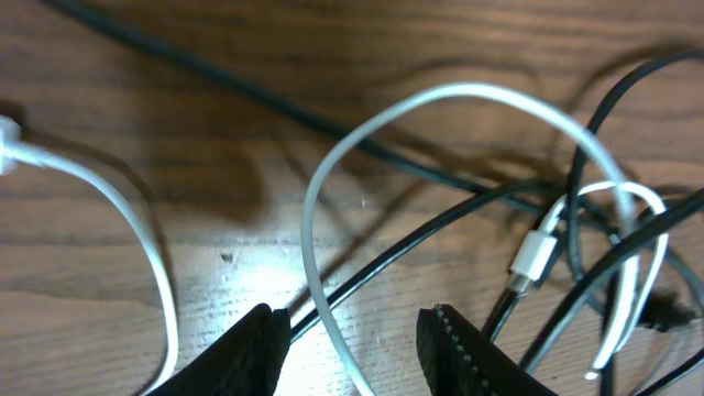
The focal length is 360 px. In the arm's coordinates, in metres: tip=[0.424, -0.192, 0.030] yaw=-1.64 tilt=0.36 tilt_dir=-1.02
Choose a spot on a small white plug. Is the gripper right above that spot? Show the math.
Small white plug: at (8, 125)
Where the gripper would land: (321, 267)
Gap right in the picture ~ -0.083 m
Gap up in the picture ~ 0.051 m
Picture right, in the arm's axes = (cos(yaw), sin(yaw)) = (cos(-1.64), sin(-1.64)) = (-0.069, -0.998)
Picture up, in the arm's axes = (-sin(yaw), cos(yaw)) = (0.998, -0.069)
Move = gap right * picture right + gap up * picture up = -0.083 * (-0.069, -0.998) + 0.051 * (0.998, -0.069) = (0.057, 0.079) m
Target = tip + move = (0.424, -0.192) + (0.057, 0.079) = (0.481, -0.113) m
Length of the move = sqrt(0.057**2 + 0.079**2) = 0.097 m
Lined up (within 0.02 m)? 0.097 >= 0.02, so no
